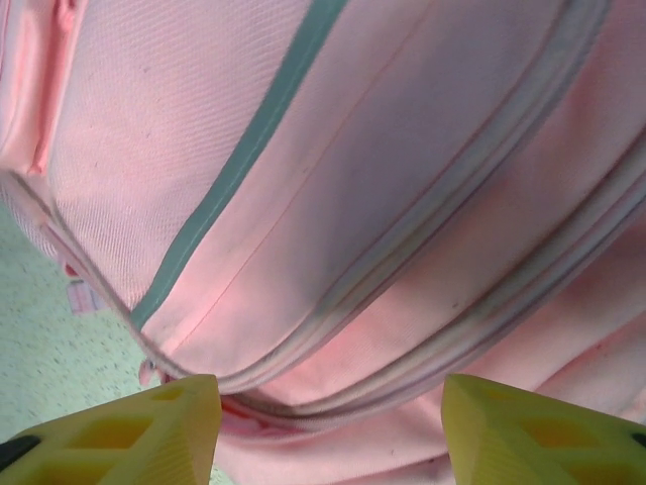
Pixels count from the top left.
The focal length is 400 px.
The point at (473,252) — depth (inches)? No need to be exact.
4 in

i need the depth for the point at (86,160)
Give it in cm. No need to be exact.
17 cm

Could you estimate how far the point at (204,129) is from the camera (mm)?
139 mm

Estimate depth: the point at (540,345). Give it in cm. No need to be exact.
12 cm

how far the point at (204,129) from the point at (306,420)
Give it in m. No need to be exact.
0.12 m

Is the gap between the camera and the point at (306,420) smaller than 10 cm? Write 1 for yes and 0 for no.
0

